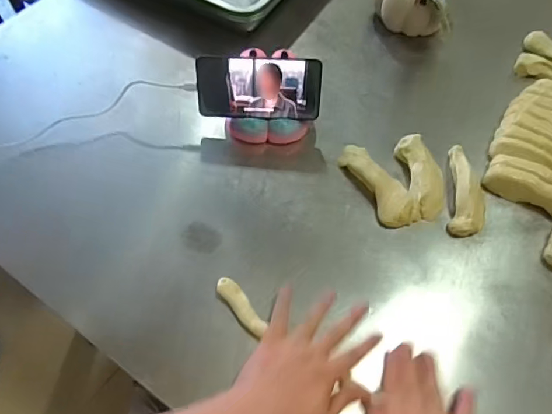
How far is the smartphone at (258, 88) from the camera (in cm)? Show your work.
Edge pixels: (196, 85), (321, 90)
Real span across the view ≈ 16.7 cm
Span in the image = √((321 - 196)² + (90 - 85)²) = 125 px
Focal length ≈ 430 px
Depth = focal length × real span / span in the image = 430 × 16.7 / 125 = 57.4 cm
